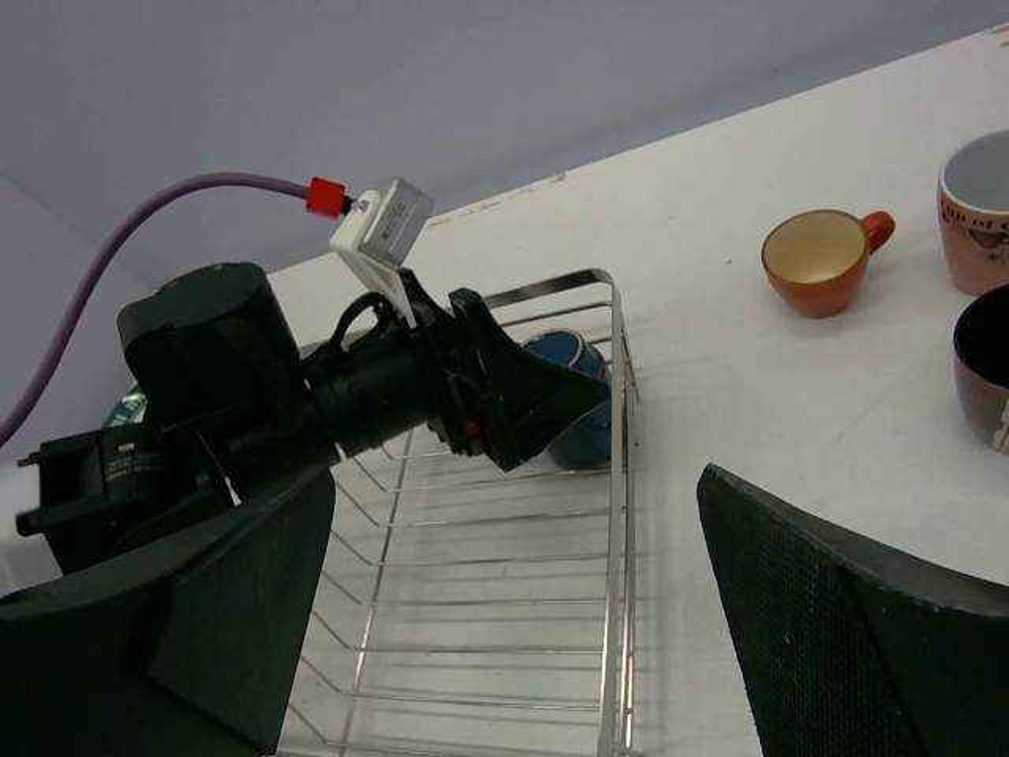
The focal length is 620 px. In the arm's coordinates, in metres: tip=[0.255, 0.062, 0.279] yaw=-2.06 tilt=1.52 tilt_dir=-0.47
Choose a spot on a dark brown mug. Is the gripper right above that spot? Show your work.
Dark brown mug: pixel (982, 324)
Spot straight below the gripper: (738, 675)
Offset right in the image ≈ 0.163 m
Offset up in the image ≈ 0.133 m
Image right, in the arm's axes = (cos(yaw), sin(yaw)) = (cos(-2.06), sin(-2.06)) = (-0.470, -0.883)
Image up, in the arm's axes = (-sin(yaw), cos(yaw)) = (0.883, -0.470)
Move = offset right × image right + offset up × image up = 0.163 × (-0.470, -0.883) + 0.133 × (0.883, -0.470) = (0.041, -0.206) m
Target = tip + move = (0.255, 0.062) + (0.041, -0.206) = (0.296, -0.144) m
Length of the move = √(0.041² + (-0.206)²) = 0.210 m
Lined up (within 0.02 m)? 0.210 ≥ 0.02, so no
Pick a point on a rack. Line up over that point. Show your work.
Rack: pixel (470, 634)
Spot straight below the gripper: (738, 675)
Offset right in the image ≈ -0.172 m
Offset up in the image ≈ 0.043 m
Image right, in the arm's axes = (cos(yaw), sin(yaw)) = (cos(-2.06), sin(-2.06)) = (-0.470, -0.883)
Image up, in the arm's axes = (-sin(yaw), cos(yaw)) = (0.883, -0.470)
Move = offset right × image right + offset up × image up = -0.172 × (-0.470, -0.883) + 0.043 × (0.883, -0.470) = (0.119, 0.132) m
Target = tip + move = (0.255, 0.062) + (0.119, 0.132) = (0.374, 0.194) m
Length of the move = √(0.119² + 0.132²) = 0.178 m
Already lined up (within 0.02 m)? 0.178 ≥ 0.02, so no
